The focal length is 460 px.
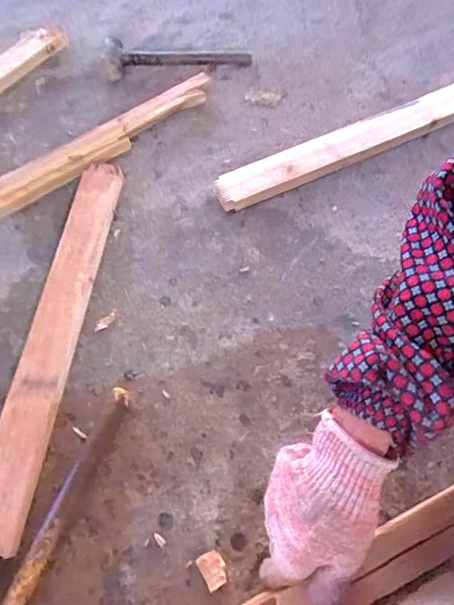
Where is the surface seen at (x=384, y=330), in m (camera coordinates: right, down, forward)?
(0.116, 0.020, 0.337)

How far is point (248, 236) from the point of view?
571 mm

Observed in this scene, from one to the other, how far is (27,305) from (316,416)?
14.00 inches

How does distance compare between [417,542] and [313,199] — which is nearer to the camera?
[417,542]

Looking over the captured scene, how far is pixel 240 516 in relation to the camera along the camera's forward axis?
0.42 m

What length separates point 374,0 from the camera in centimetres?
78.4

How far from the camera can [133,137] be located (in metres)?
0.66

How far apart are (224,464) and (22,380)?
226mm

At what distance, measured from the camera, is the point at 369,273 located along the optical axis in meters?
0.54

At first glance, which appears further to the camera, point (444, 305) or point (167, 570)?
point (167, 570)

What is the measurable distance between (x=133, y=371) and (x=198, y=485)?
0.14 m

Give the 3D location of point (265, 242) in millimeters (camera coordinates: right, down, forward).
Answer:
(48, -73, 568)

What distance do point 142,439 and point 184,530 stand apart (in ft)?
0.31

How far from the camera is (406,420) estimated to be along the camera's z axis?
0.33m

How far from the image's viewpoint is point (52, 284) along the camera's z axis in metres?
0.52

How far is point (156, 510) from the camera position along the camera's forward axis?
1.420ft

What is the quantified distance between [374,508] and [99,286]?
382 mm

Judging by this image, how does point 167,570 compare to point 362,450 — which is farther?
point 167,570

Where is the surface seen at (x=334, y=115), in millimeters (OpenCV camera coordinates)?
(154, -267, 660)

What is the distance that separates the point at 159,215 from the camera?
599 millimetres

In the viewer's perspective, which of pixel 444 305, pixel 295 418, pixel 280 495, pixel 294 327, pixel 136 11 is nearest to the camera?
pixel 444 305

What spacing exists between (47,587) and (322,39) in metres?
0.83

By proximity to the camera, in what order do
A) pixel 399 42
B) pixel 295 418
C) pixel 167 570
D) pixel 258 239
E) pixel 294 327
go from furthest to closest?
1. pixel 399 42
2. pixel 258 239
3. pixel 294 327
4. pixel 295 418
5. pixel 167 570
